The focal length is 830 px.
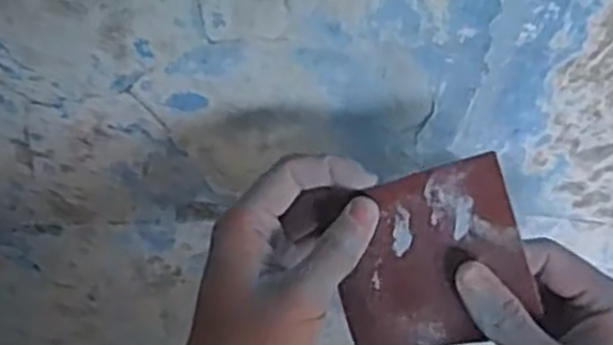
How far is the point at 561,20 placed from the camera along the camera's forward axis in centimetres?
40.2

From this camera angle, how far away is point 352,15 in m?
0.415

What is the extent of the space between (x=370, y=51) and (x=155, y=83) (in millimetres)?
122

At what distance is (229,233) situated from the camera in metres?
0.403

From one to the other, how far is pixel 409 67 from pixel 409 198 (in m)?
0.073

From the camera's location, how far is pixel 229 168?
0.515m

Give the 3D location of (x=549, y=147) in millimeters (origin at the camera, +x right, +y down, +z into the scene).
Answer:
(137, -14, 469)

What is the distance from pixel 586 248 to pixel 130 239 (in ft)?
1.013

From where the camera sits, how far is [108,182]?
0.539 m

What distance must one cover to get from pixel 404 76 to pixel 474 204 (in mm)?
83

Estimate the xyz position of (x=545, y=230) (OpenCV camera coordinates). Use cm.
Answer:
(15.1, 3.7, 52.3)

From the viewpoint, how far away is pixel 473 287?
392 millimetres

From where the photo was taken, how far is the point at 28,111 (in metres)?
0.494

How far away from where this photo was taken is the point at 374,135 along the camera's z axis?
48.0cm

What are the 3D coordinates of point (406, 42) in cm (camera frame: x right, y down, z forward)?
(5.0, -6.5, 42.3)

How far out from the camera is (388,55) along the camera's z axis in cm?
43.1

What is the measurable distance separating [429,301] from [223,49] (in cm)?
16.8
